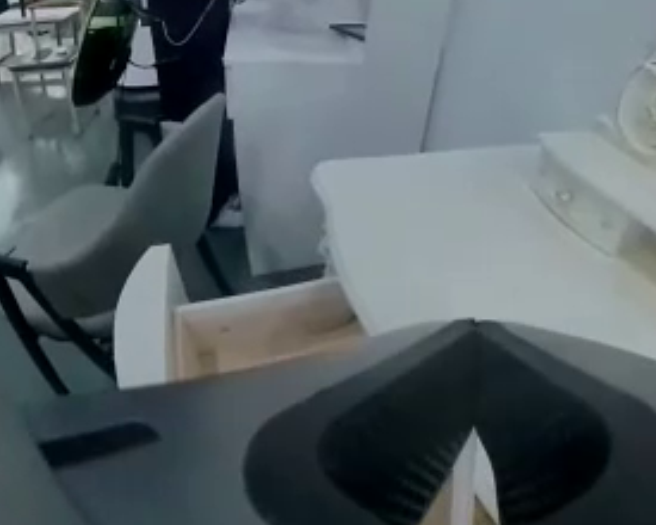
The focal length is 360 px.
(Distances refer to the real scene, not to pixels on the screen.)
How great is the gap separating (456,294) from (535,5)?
63.6 cm

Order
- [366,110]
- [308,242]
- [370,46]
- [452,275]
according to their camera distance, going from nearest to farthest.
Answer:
[452,275] < [370,46] < [366,110] < [308,242]

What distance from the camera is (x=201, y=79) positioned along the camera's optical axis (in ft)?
3.50

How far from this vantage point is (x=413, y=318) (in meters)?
0.34

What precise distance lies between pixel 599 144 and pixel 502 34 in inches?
17.00

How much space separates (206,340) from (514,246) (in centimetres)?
37.7

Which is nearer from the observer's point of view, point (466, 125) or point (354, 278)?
point (354, 278)

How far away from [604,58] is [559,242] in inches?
13.70

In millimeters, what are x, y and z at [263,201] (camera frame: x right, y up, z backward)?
(-202, 181, -1172)

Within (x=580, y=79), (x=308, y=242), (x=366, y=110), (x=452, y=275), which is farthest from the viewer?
(x=308, y=242)

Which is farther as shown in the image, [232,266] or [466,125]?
[232,266]

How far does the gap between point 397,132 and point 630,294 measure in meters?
0.90

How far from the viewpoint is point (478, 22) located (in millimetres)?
715

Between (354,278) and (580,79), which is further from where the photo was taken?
(580,79)

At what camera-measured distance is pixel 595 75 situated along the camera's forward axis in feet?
1.42

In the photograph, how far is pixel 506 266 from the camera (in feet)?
1.23

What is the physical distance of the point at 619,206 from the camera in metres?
0.32

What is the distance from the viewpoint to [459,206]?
45.3 cm

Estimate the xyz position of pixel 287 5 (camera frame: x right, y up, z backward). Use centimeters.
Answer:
(-27.3, 112.2, -144.6)

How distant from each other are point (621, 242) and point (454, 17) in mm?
814

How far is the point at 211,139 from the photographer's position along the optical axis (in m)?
0.63

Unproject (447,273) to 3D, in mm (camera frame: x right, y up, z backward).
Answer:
(122, -15, -374)

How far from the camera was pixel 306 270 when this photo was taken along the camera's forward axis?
55.68 inches
